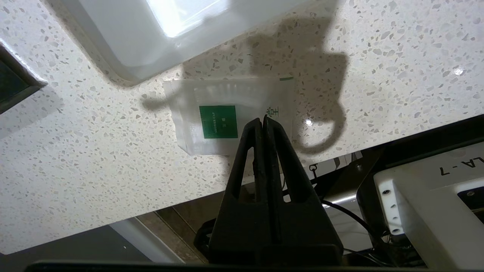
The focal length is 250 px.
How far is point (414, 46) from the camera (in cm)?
16.7
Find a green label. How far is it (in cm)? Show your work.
Location: (219, 121)
Opposite edges: (201, 122), (236, 121)
Size in pixels = √((236 − 201)² + (122 − 121)²) = 35 px
Real size ≈ 2.8 cm
Depth = focal length × real size ÷ size in pixels = 250 × 2.8 ÷ 35 = 20.0 cm
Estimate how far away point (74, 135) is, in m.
0.220
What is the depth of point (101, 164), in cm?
23.9
